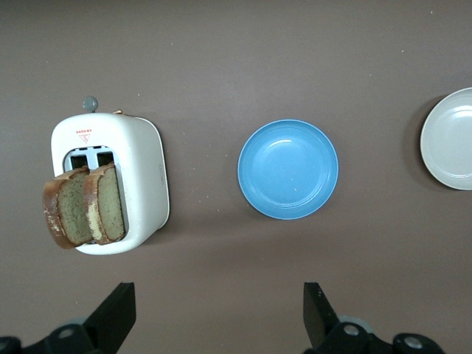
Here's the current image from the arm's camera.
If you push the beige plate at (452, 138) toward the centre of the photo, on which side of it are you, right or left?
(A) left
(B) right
(B) right
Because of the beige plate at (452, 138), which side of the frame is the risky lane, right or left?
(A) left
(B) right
(B) right
